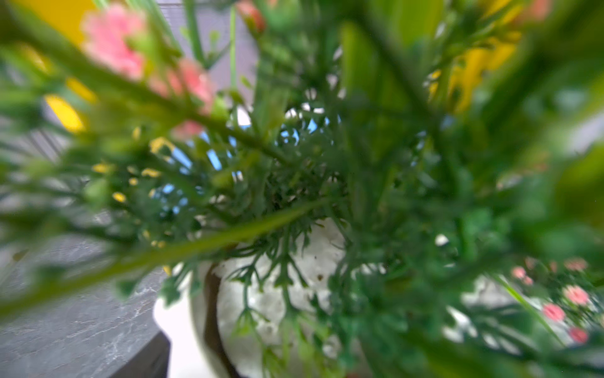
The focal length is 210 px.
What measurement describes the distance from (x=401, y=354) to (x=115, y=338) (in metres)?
0.36

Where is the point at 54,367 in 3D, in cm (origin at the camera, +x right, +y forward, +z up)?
(-28.6, 24.2, -19.4)

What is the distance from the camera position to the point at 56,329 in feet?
0.89

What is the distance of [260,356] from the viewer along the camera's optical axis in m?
0.08

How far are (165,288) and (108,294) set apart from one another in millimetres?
359

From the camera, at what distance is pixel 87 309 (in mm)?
290

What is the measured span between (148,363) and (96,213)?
40mm

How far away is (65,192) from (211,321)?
53 mm

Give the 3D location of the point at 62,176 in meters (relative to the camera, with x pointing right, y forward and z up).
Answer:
(-0.051, 0.044, 0.002)

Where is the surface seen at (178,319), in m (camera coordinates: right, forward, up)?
(-0.036, 0.061, -0.036)

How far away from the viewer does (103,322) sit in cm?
27.7

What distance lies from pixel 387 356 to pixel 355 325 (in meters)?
0.01

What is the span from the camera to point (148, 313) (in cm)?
28.4

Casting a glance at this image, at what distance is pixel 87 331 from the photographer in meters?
0.27

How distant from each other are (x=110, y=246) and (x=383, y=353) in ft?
0.27

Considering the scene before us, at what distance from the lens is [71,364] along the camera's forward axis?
0.801 ft

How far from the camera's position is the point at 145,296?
30.1 centimetres

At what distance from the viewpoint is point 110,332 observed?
0.27m
